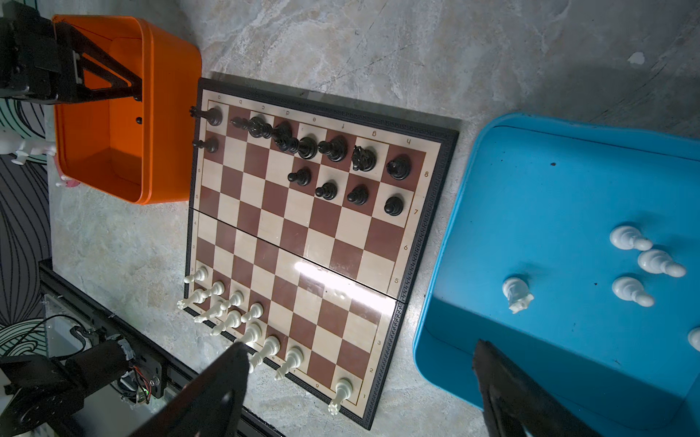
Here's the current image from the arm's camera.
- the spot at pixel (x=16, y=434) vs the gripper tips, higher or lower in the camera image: Lower
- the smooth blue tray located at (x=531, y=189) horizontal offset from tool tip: Right 13.4 cm
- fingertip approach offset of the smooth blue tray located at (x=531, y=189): 11.5 cm
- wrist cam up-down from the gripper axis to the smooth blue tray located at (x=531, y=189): Up 1.9 cm
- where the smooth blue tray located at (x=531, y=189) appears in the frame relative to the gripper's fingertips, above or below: Above
